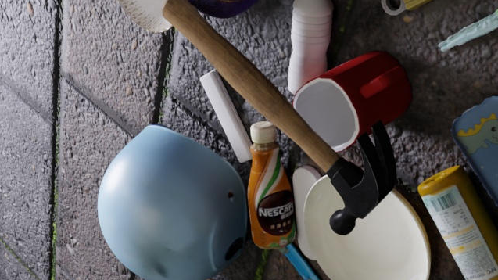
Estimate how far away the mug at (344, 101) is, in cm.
74.9
